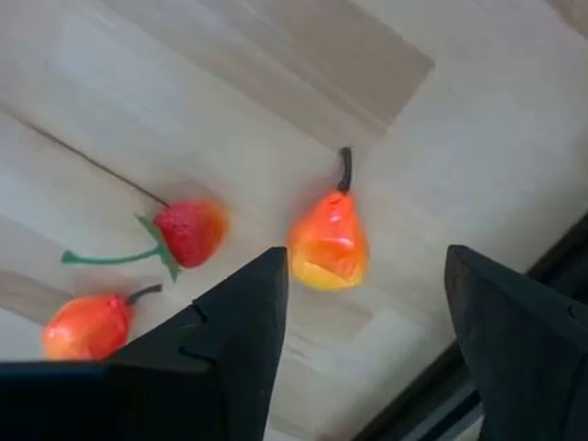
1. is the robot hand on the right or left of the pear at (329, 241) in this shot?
right
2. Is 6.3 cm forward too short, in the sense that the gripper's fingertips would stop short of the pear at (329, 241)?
nope
